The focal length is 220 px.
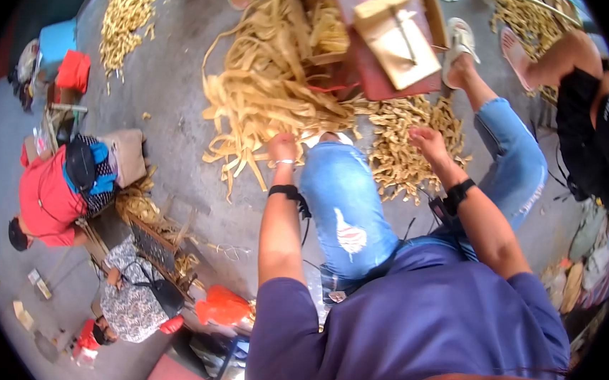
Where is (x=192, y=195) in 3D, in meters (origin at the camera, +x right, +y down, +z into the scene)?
(-0.578, 0.032, 1.030)

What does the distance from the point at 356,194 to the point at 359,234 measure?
68 millimetres

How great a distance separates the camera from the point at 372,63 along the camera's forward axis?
0.824 ft

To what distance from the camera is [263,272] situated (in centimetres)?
34.7

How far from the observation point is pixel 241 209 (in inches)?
39.20

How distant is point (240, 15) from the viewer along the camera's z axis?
0.573 m

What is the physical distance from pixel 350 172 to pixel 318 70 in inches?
17.99

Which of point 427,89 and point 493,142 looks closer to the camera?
point 427,89

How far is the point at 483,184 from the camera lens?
13.85 inches

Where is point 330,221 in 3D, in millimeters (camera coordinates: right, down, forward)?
(36, 43, 300)

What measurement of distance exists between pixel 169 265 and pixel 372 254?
0.969 metres

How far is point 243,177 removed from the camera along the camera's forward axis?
923 millimetres

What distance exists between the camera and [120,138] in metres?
0.741

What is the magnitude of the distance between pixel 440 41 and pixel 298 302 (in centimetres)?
58.0

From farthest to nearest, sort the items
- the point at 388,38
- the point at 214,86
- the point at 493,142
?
the point at 214,86
the point at 493,142
the point at 388,38

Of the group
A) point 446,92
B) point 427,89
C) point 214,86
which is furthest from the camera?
point 214,86

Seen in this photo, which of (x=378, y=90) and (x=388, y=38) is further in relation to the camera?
(x=378, y=90)

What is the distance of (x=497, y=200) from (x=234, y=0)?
3.198ft

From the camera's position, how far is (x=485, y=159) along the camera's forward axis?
1.951ft

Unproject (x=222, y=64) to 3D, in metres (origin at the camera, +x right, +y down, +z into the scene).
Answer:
(-0.313, -0.475, 0.687)

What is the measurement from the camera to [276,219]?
39.9 centimetres

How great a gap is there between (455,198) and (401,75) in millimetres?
249

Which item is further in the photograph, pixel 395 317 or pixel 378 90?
pixel 378 90
